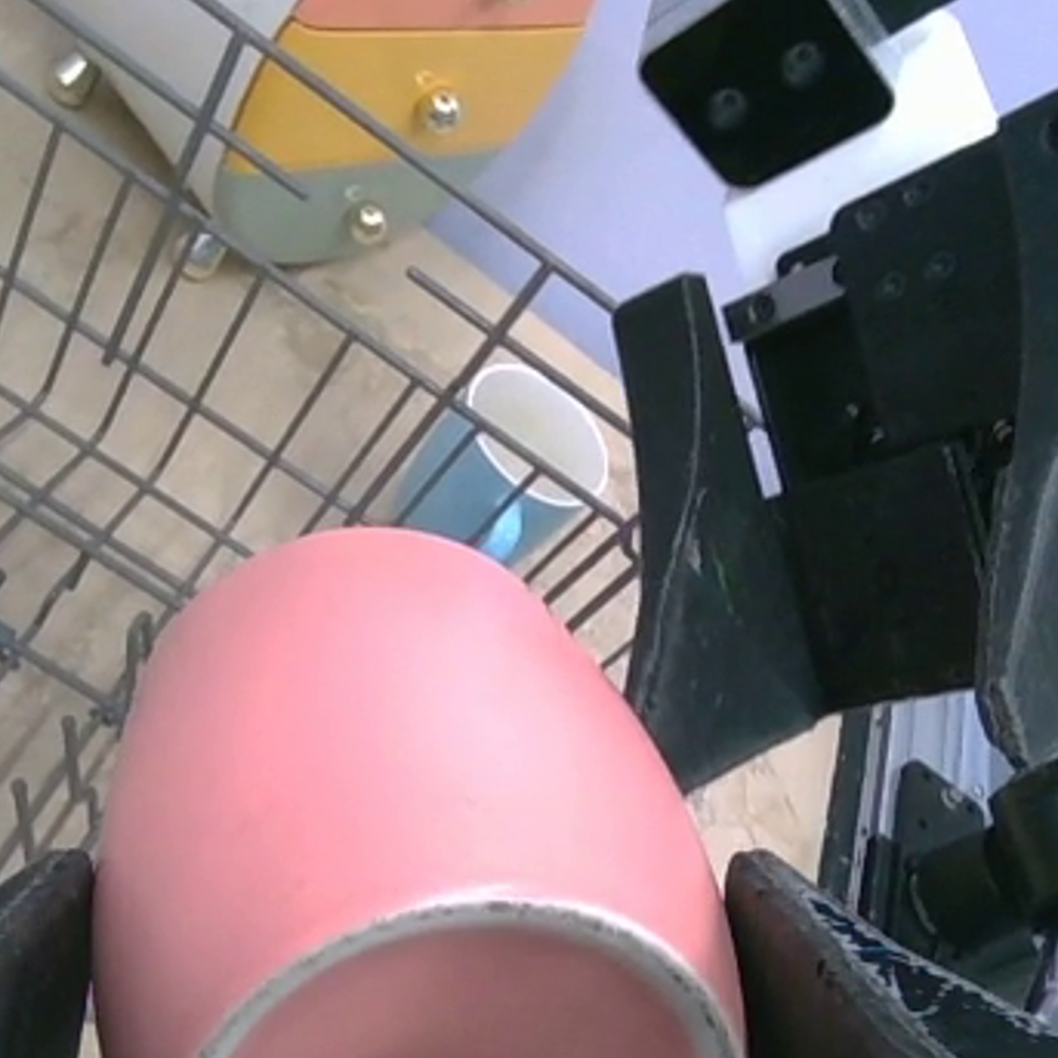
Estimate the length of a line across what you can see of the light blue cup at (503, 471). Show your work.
Physical size ≈ 8.4 cm
Edges: (434, 425), (575, 519)
Size in pixels = √((575 − 434)² + (519 − 425)²) = 169 px
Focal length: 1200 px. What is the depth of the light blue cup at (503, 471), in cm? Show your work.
Distance from the camera = focal length × physical size ÷ size in pixels = 1200 × 8.4 ÷ 169 = 59.6 cm
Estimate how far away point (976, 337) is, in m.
0.233
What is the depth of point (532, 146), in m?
0.771
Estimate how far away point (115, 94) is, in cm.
66.7
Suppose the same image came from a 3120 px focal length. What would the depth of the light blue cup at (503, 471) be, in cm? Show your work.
Distance from the camera = focal length × physical size ÷ size in pixels = 3120 × 8.4 ÷ 169 = 155.1 cm
